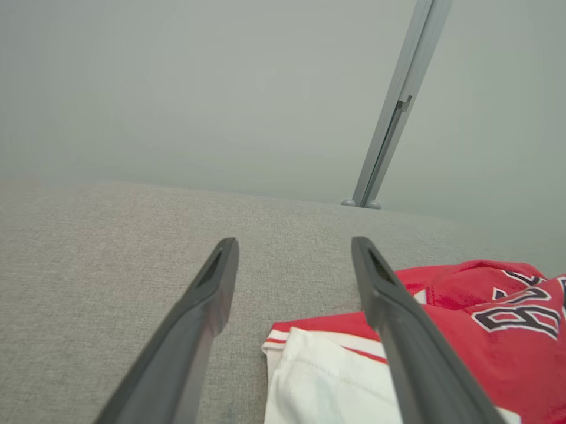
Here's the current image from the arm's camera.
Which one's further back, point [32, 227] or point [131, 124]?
point [131, 124]

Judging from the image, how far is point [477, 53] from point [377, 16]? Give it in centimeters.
23.7 centimeters

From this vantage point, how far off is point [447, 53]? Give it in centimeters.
58.1 centimeters

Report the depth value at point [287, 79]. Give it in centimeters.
58.9 centimeters

